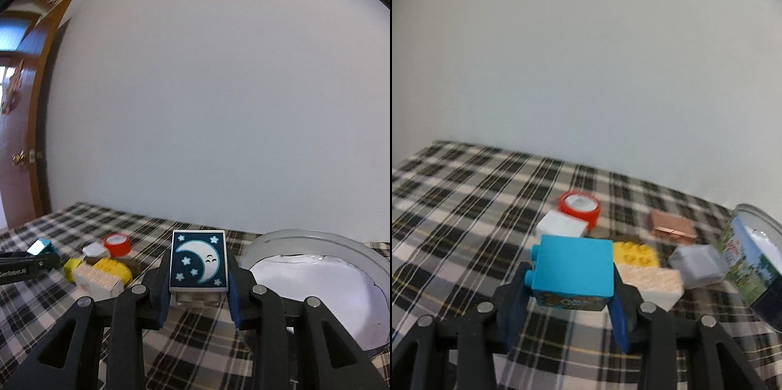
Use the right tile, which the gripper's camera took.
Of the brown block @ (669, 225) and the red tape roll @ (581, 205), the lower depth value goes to the red tape roll.
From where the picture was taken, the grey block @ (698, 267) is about 18.9cm away.
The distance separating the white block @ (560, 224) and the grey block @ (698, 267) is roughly 14.9cm.
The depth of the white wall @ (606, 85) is 34.3cm.
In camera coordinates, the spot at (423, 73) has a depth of 31.0cm.
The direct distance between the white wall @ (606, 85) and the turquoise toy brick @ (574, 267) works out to 34.1cm.
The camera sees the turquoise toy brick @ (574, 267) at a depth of 9.8cm.
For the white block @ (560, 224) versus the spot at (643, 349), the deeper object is the white block @ (560, 224).
